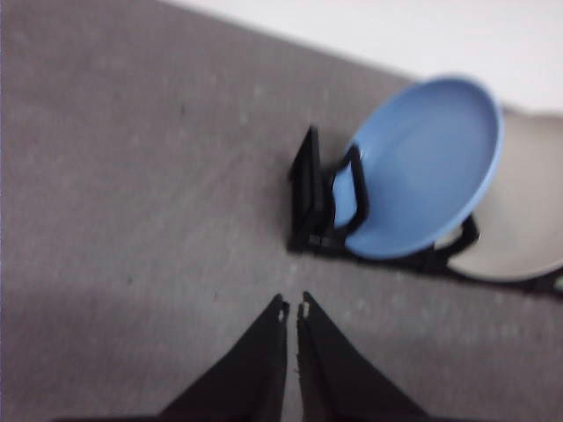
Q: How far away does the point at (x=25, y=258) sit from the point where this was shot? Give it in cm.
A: 32.8 cm
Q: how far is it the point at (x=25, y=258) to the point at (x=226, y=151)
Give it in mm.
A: 234 mm
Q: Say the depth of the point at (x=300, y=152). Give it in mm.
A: 466 mm
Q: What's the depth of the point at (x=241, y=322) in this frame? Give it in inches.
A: 13.8 in
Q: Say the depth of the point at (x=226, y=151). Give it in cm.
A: 48.2 cm
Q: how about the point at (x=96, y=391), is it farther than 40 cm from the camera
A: no
